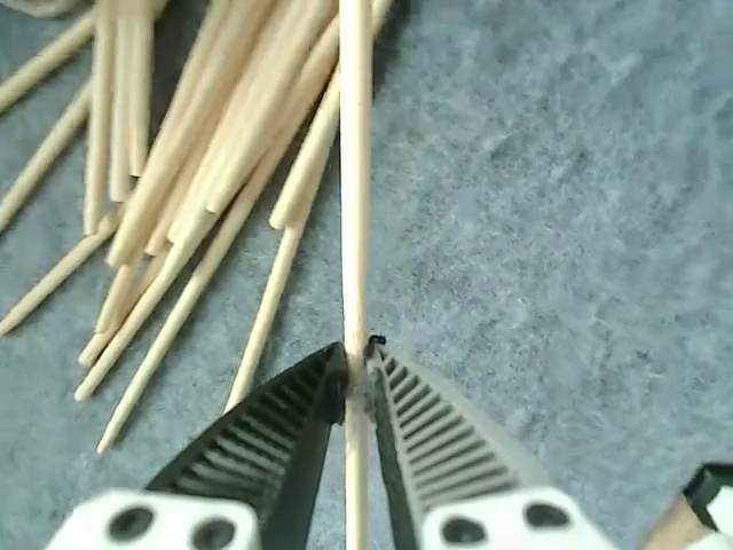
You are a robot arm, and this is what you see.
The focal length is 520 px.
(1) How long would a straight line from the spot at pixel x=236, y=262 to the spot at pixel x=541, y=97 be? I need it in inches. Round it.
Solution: Approximately 4 in.
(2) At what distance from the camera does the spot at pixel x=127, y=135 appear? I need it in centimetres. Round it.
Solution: Maybe 17 cm.
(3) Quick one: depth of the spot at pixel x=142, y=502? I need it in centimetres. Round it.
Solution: The depth is 8 cm.
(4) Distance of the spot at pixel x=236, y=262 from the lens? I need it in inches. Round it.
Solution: Its depth is about 7 in.
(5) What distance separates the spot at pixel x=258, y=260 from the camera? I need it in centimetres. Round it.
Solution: The camera is 18 cm from the spot at pixel x=258, y=260.
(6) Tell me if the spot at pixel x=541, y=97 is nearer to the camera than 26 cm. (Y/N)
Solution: Y.
